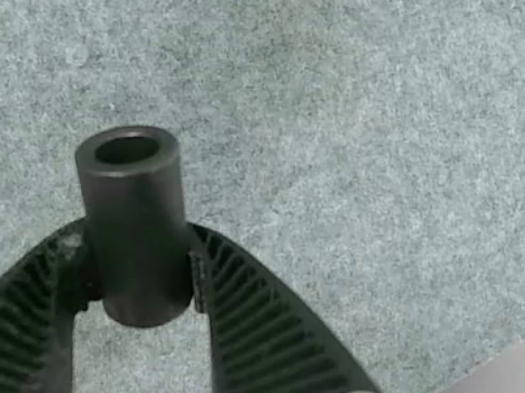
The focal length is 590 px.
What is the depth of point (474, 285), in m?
0.33
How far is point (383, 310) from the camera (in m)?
0.31
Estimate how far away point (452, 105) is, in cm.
31.9
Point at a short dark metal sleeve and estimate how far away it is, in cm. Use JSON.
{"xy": [120, 212], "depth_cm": 11.4}
